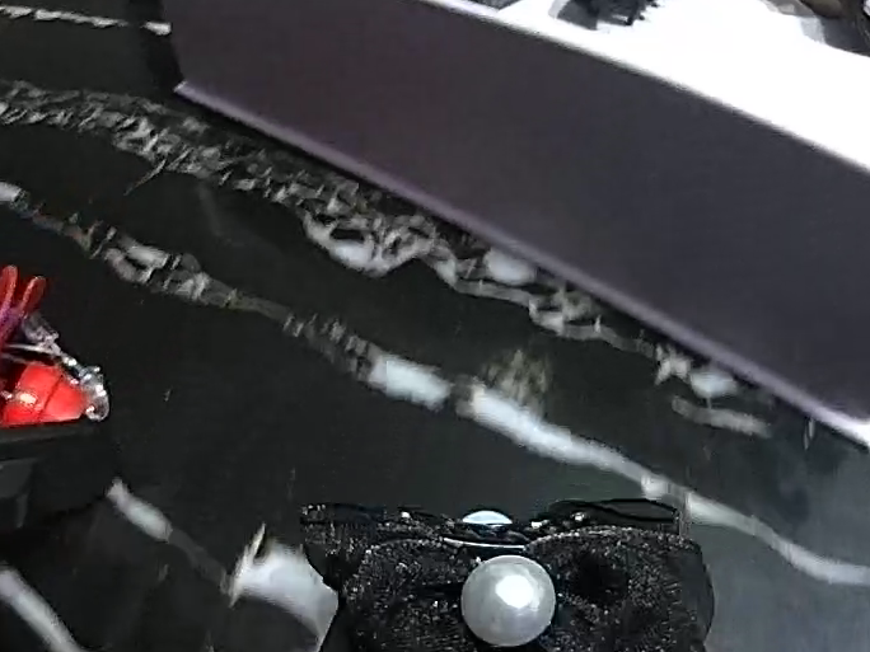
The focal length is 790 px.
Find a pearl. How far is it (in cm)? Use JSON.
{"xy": [511, 596], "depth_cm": 9.4}
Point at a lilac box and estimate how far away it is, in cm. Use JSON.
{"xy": [772, 195], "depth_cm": 12.3}
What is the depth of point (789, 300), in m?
0.14
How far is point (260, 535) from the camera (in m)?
0.14
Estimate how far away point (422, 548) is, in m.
0.10
